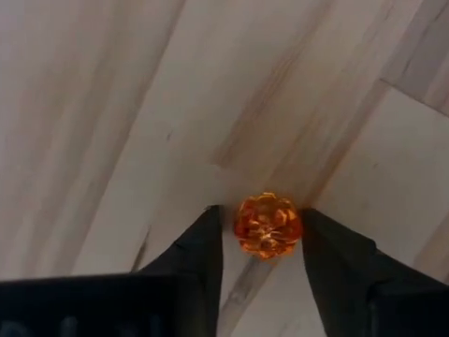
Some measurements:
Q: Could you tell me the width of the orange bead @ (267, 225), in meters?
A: 0.021
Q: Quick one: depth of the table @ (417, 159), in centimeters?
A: 9.4
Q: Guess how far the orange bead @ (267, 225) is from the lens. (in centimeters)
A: 9.3
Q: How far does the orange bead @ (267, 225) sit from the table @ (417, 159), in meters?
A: 0.051
